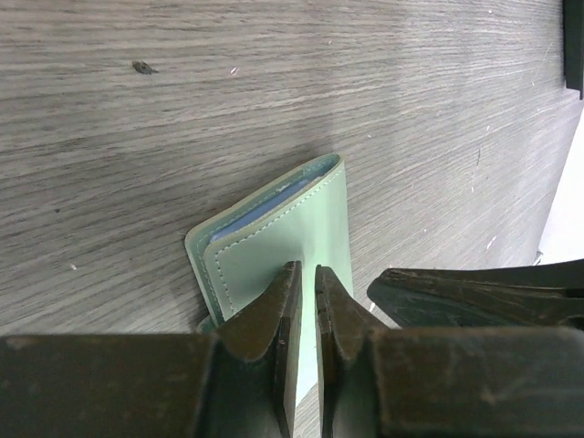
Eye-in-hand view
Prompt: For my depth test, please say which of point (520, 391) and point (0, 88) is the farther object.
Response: point (0, 88)

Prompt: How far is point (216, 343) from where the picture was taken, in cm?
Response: 4

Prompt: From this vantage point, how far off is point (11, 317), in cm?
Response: 11

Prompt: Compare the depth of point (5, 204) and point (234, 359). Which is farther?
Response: point (5, 204)

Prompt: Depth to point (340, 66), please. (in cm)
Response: 17

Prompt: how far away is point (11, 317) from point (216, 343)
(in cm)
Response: 10

